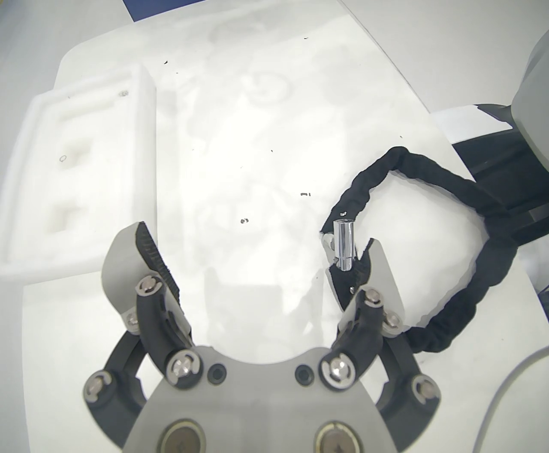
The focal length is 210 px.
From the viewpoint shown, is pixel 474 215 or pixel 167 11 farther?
pixel 167 11

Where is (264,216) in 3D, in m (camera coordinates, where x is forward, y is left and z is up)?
(0.246, -0.002, 0.017)

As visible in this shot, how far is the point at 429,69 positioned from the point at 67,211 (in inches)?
46.53

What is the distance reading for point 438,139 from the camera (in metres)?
0.26

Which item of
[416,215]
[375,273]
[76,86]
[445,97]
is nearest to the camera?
[375,273]

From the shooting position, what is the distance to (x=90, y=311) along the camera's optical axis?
0.747ft

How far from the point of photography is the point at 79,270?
8.47 inches

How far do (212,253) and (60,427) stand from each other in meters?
0.26

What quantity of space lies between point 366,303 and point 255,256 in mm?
159

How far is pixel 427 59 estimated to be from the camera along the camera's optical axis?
2.375ft

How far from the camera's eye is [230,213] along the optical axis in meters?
0.25

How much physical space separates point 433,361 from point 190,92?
1.543ft

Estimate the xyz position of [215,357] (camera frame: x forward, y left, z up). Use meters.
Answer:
(0.062, 0.015, -0.039)

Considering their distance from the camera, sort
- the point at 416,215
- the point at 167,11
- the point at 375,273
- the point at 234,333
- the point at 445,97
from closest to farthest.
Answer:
the point at 375,273, the point at 234,333, the point at 416,215, the point at 167,11, the point at 445,97

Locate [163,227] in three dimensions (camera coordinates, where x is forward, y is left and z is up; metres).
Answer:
(0.254, 0.124, 0.004)

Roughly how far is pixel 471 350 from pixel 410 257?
0.346ft

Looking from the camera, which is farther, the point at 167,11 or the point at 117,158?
the point at 167,11

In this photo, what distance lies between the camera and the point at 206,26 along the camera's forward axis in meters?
0.38

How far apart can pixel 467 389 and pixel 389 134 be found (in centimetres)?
29.8

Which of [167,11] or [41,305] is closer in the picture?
[41,305]

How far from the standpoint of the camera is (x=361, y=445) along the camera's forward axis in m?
0.05

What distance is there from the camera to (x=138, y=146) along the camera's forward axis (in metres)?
0.25

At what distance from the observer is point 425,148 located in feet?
0.84
